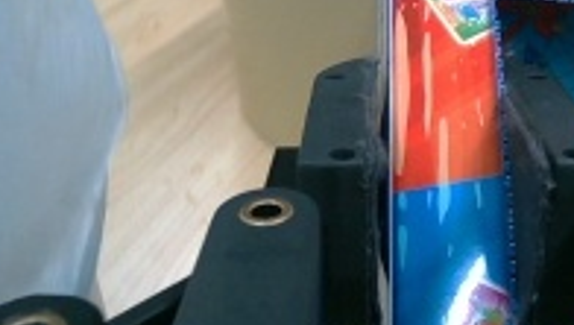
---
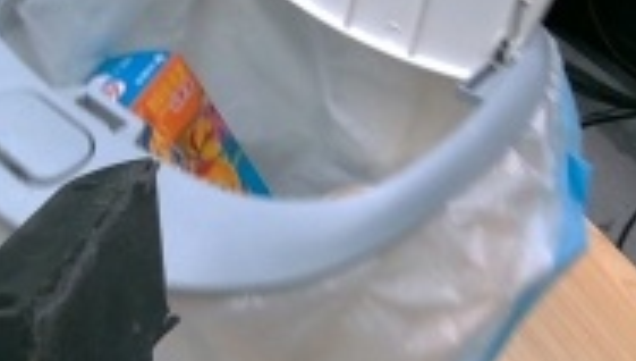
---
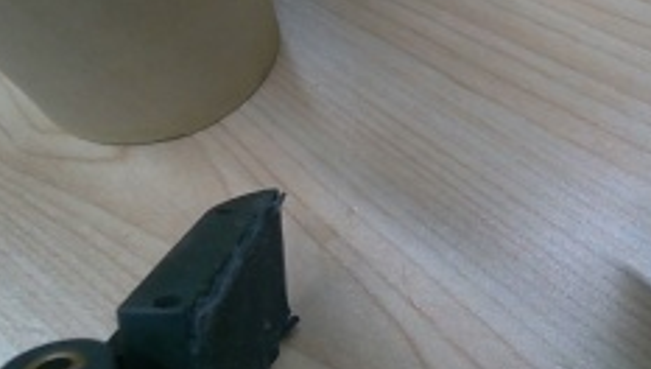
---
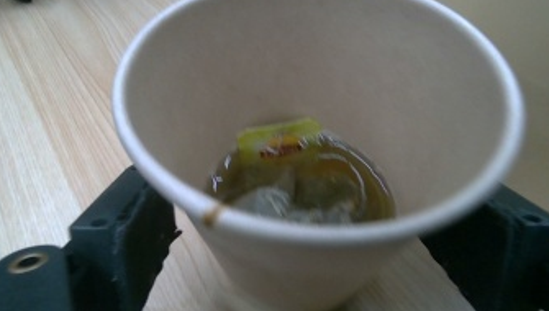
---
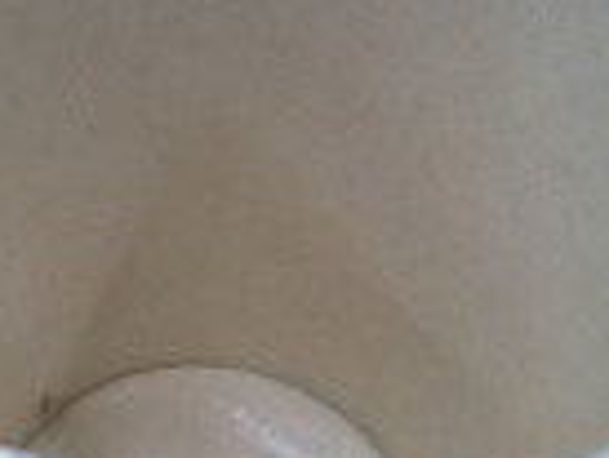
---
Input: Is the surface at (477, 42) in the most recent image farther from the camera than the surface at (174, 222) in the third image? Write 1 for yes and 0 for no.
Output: 0
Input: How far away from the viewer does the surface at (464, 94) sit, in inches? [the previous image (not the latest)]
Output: 2.7
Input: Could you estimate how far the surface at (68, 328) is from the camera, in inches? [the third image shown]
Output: 4.4
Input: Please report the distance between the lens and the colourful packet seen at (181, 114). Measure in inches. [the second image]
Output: 12.3
